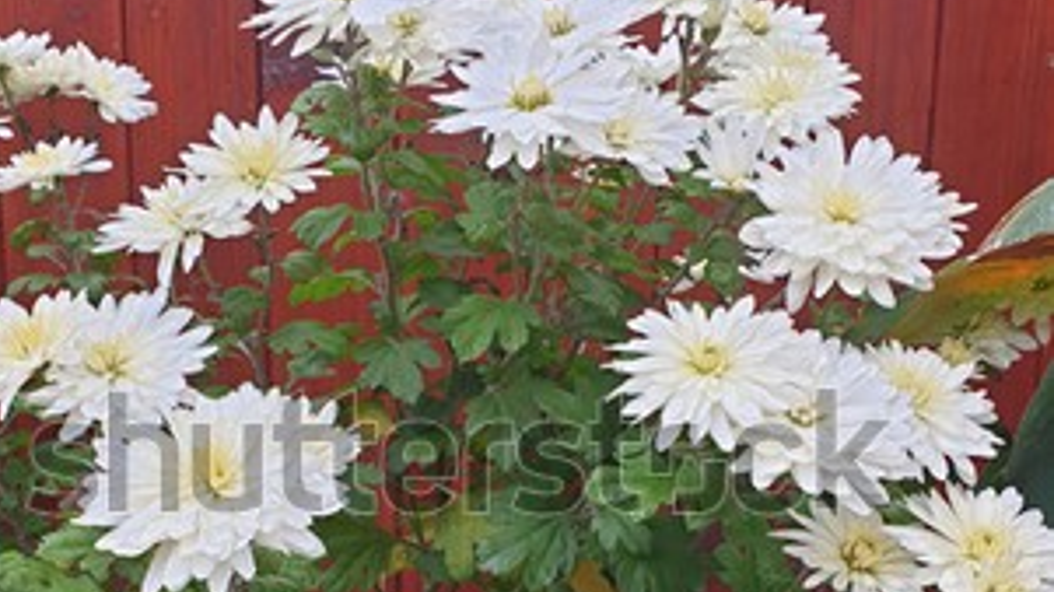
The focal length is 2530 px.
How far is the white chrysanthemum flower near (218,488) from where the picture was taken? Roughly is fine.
4ft
